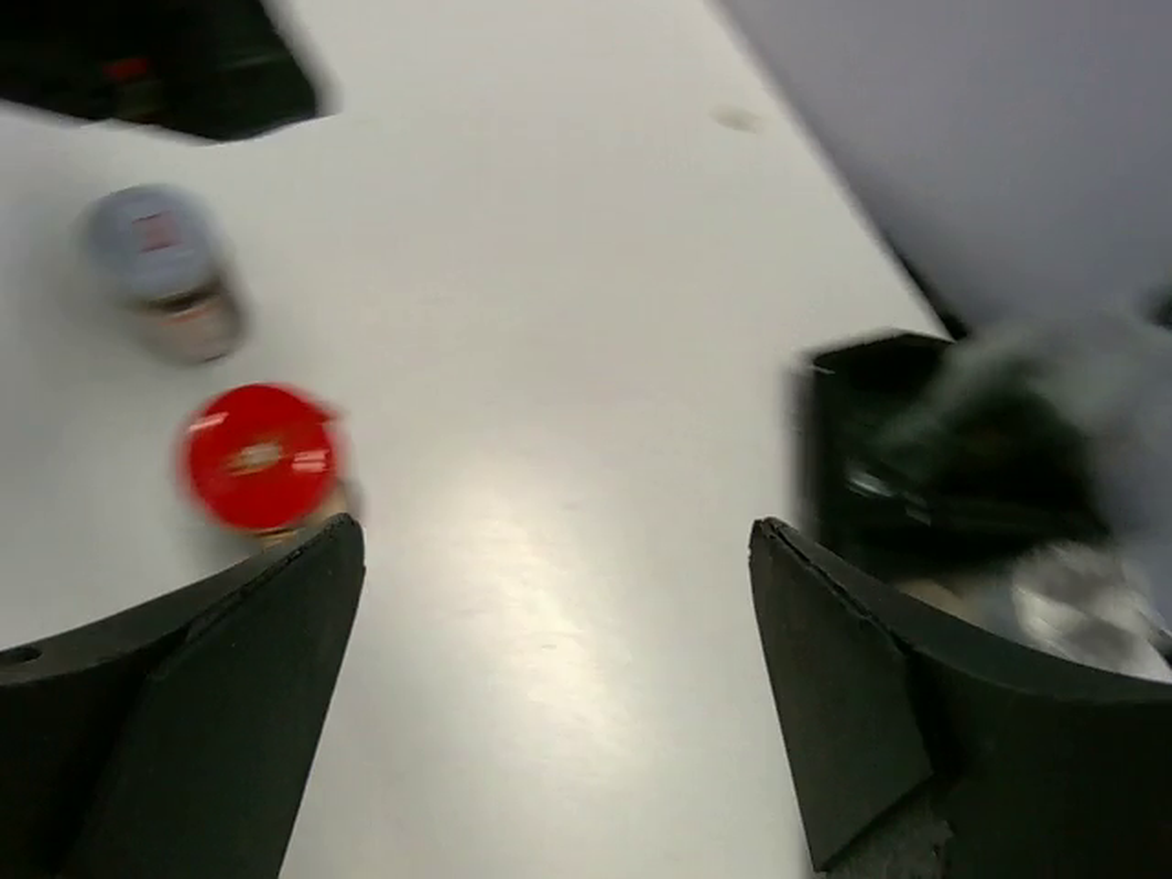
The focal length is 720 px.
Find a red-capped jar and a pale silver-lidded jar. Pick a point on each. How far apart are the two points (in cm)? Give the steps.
Red-capped jar: pixel (262, 458), depth: about 30.1 cm
Pale silver-lidded jar: pixel (152, 238), depth: about 36.0 cm
Gap across the image: about 13.8 cm
Depth gap = 36.0 - 30.1 = 5.9 cm
Straight-line distance = sqrt(gap across the image^2 + depth gap^2) = sqrt(13.8^2 + 5.9^2) = 15.0 cm
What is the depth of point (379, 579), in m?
0.426
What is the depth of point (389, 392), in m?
0.461
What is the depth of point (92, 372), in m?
0.424
